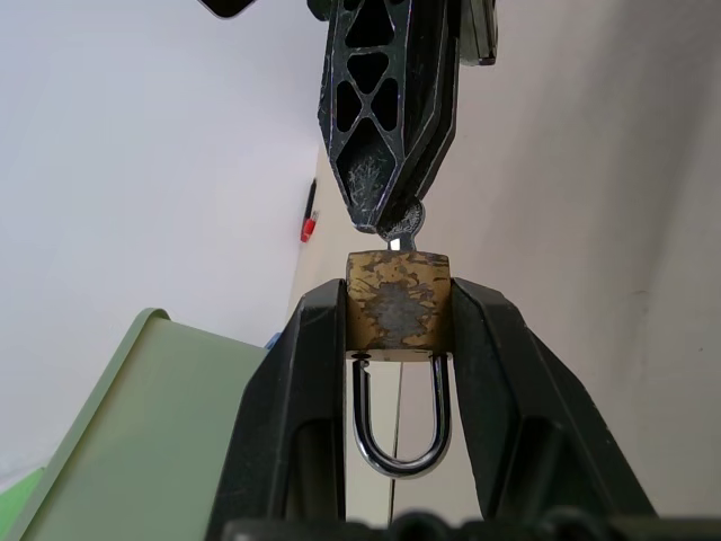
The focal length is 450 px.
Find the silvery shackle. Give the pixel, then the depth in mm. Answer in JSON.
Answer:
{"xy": [442, 408], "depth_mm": 96}

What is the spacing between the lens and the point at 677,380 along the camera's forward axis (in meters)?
0.140

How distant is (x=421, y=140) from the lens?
0.314 ft

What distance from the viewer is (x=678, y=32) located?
0.595 ft

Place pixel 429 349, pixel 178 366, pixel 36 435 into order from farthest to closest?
1. pixel 36 435
2. pixel 178 366
3. pixel 429 349

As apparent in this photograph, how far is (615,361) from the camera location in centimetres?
16.2

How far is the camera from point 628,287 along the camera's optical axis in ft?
0.547

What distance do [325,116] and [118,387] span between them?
42.2 centimetres

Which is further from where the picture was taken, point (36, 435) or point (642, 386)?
point (36, 435)

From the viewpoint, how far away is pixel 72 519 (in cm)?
36.3

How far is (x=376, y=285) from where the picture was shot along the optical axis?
9.5 centimetres

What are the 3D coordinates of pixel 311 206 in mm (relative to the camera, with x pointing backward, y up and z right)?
(-811, 116, -87)

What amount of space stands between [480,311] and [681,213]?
124 mm

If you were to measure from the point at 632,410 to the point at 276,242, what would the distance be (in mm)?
668

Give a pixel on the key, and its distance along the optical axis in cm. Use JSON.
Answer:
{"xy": [403, 222], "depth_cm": 10.4}

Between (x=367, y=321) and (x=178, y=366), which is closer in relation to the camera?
(x=367, y=321)

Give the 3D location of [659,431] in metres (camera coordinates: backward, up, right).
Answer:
(-0.141, -0.052, 0.096)

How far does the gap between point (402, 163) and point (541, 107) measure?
201 mm

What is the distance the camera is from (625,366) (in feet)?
0.519

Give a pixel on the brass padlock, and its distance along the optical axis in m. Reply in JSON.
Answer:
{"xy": [397, 313], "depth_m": 0.094}
